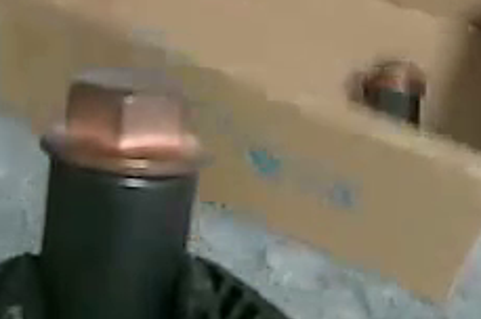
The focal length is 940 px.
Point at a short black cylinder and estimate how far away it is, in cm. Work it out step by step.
Pixel: (116, 231)
Endpoints: (42, 300), (173, 316)
Size in the image = sqrt((173 - 42)^2 + (316 - 300)^2) = 132 px
True size ≈ 1.7 cm
Depth = focal length * true size / size in the image = 940 * 1.7 / 132 = 12.1 cm
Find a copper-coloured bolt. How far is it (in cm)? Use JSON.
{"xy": [124, 126], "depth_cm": 11.2}
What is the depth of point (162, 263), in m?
0.12
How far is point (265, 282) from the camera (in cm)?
26.2
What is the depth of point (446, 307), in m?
0.26
